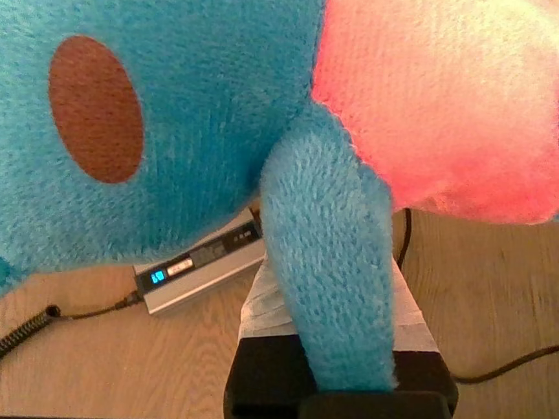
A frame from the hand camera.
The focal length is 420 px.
Query: Please report the distance between the lens and the small silver box at 202,267. (Unit: centimetres)
Result: 66.5 centimeters.
Query: Please tell me the depth of the wood floor at 512,297 as seen from the camera. (Unit: centimetres)
Result: 64.8 centimeters.
Query: How far into the scene is the spot at pixel 145,322, counting from the camera in centimetres?
Result: 68.8 centimeters.
Query: How far is the spot at pixel 98,348 from me, looking through this camera in centimetres?
Result: 68.1 centimeters.
Query: Could you estimate how far the spot at pixel 241,268 is from the camera in centimetres?
Result: 66.0 centimeters.
Query: I'd like the distance from the camera to the spot at pixel 550,319. (Unit: centimetres)
Result: 63.0 centimeters.
Query: what depth is the spot at pixel 528,293 at
(Unit: centimetres)
Result: 64.7 centimeters.
